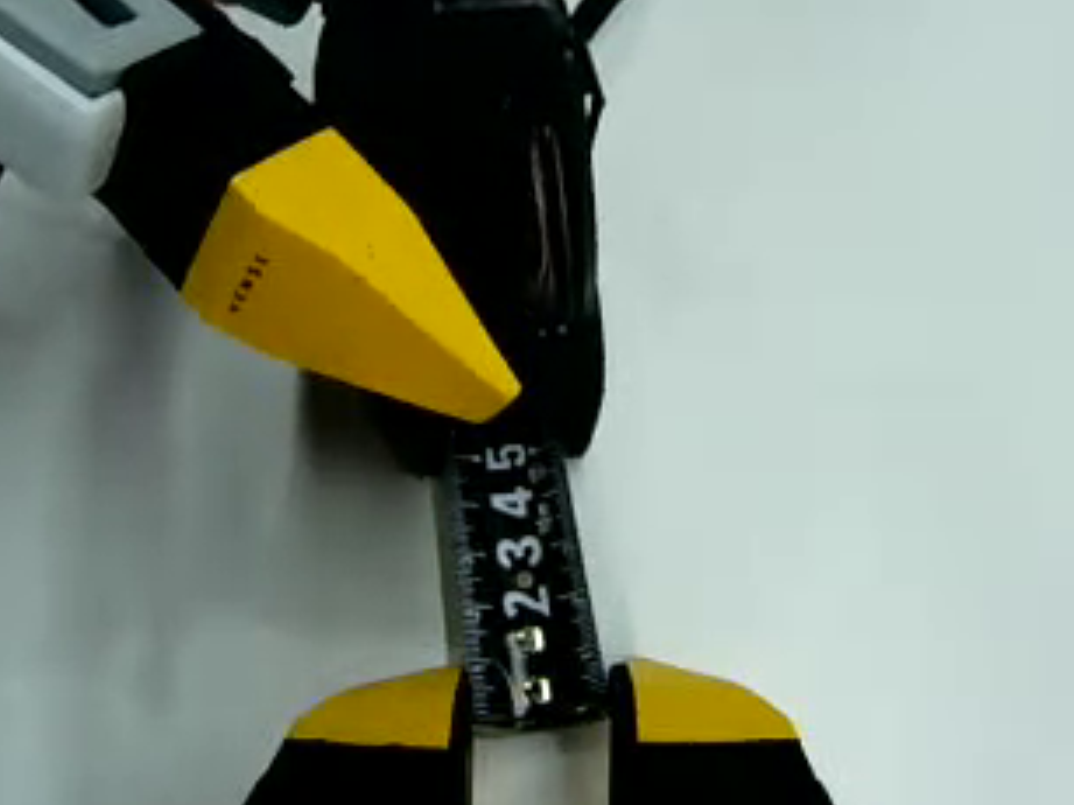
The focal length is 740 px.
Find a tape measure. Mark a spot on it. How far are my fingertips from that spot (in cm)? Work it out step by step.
Where the fingertips would meet: pixel (569, 639), depth: about 12.5 cm
Tape measure: pixel (516, 579), depth: about 12.1 cm
Forward = object depth - fingertip depth = 12.1 - 12.5 = -0.4 cm
Right of the fingertips: about -0.9 cm
Down from the fingertips: about -1.4 cm
Straight-line distance = sqrt(forward^2 + right^2 + down^2) = sqrt((-0.4)^2 + (-0.9)^2 + (-1.4)^2) = 1.7 cm
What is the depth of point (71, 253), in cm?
20.7
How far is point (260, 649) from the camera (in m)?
0.130
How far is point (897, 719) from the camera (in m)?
0.113
